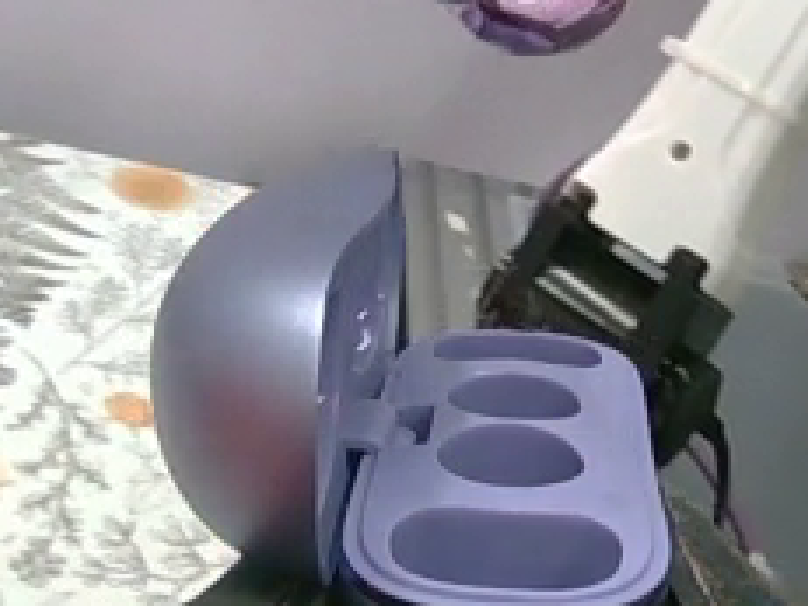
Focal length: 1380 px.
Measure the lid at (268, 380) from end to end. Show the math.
True size ~ 3.3 cm
Opposite edges: (242, 553), (301, 176)
Size in pixels = sqrt((301 - 242)**2 + (553 - 176)**2) = 382 px
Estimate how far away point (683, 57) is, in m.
0.468
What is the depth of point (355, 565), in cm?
10.7
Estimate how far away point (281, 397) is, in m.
0.102
